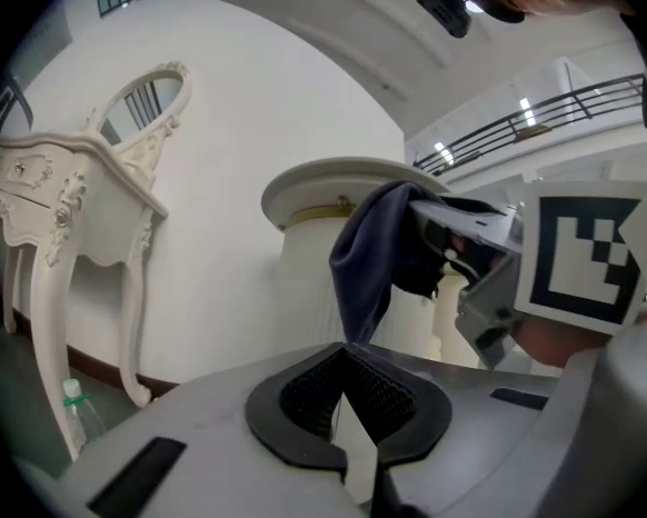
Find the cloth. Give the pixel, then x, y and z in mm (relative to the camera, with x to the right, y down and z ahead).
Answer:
(368,256), at (38, -2, 139)

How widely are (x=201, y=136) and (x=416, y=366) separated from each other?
994mm

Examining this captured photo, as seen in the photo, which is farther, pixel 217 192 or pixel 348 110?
pixel 348 110

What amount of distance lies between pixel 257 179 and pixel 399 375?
2.621 ft

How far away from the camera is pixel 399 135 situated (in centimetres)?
123.4

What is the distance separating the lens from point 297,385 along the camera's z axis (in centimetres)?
6.7

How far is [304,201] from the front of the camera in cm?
29.8

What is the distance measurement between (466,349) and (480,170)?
279.3cm

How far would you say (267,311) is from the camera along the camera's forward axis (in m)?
0.65

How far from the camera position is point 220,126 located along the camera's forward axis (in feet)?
2.01

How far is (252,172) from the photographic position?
669mm

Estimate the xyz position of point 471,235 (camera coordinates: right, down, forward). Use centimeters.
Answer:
(9.1, -1.5, 8.1)

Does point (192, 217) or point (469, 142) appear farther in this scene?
point (469, 142)

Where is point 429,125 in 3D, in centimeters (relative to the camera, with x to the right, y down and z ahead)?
(247.7, -327.4, 295.9)

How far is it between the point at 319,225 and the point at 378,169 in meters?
0.14

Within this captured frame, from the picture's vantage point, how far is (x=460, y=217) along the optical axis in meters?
0.10

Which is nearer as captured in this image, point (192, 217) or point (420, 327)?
point (420, 327)

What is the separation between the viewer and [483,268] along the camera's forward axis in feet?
0.26
